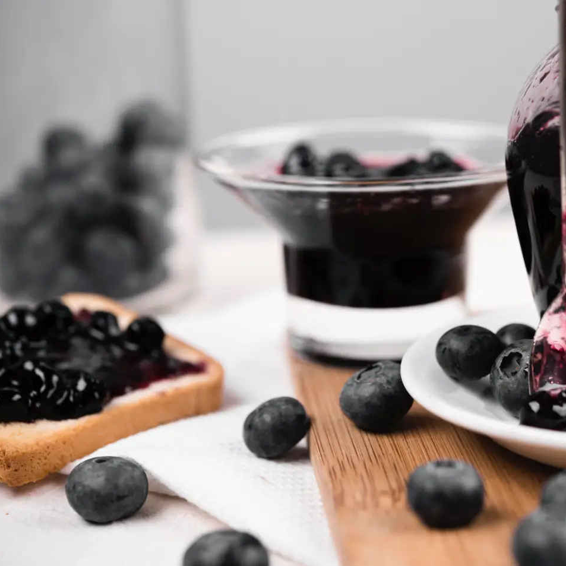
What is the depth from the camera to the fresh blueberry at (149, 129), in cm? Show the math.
Edges: (114, 140), (184, 140)
True span parallel to the image plane ≈ 2.7 cm
Span in pixels = 184 - 114 = 70 px
Focal length ≈ 1540 px
Depth = focal length * true span / span in pixels = 1540 * 2.7 / 70 = 59.4 cm
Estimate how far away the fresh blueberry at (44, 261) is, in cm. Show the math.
Edges: (41, 224), (41, 300)
True span parallel to the image plane ≈ 2.8 cm
Span in pixels = 300 - 224 = 76 px
Depth = focal length * true span / span in pixels = 1540 * 2.8 / 76 = 56.7 cm
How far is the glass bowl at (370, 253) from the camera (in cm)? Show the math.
Edges: (198, 165), (505, 167)
True span parallel to the image plane ≈ 9.1 cm
Span in pixels = sqrt((505 - 198)^2 + (167 - 165)^2) = 307 px
Depth = focal length * true span / span in pixels = 1540 * 9.1 / 307 = 45.6 cm
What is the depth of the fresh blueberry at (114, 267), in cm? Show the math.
Edges: (111, 229), (111, 296)
True span parallel to the image plane ≈ 2.5 cm
Span in pixels = 296 - 229 = 67 px
Depth = focal length * true span / span in pixels = 1540 * 2.5 / 67 = 57.5 cm
